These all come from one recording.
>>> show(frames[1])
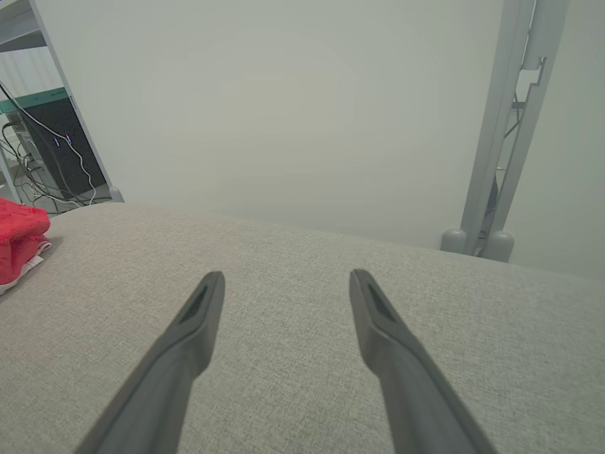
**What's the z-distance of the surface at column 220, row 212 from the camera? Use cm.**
79.4 cm.

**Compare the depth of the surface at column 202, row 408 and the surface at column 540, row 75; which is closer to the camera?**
The surface at column 202, row 408.

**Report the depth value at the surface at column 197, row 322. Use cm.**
8.0 cm.

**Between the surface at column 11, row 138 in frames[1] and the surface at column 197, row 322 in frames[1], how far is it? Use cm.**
194.4 cm.

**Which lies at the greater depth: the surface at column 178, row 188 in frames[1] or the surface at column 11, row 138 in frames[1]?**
The surface at column 11, row 138 in frames[1].

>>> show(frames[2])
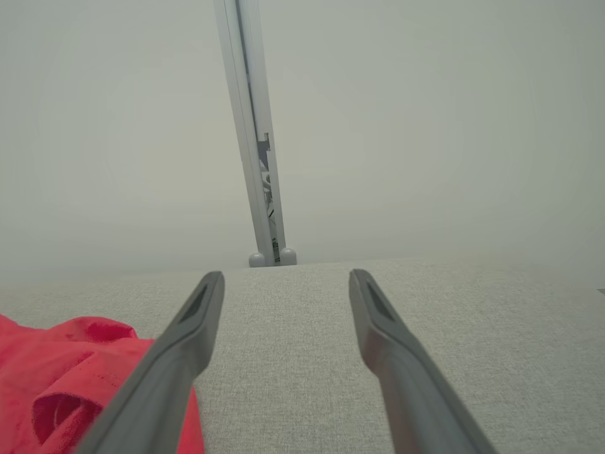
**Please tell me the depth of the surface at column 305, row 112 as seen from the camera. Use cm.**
62.3 cm.

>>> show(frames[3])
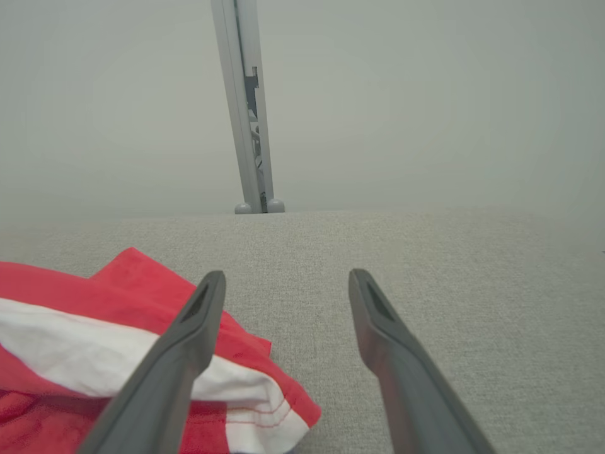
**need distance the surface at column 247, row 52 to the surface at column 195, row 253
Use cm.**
42.3 cm.

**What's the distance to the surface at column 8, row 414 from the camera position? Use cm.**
10.8 cm.

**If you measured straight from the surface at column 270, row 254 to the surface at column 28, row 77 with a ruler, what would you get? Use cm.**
62.2 cm.

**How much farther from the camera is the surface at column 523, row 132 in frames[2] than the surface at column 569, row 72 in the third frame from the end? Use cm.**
21.3 cm.

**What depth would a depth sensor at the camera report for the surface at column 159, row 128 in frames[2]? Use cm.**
61.9 cm.

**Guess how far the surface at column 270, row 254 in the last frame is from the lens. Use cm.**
31.0 cm.

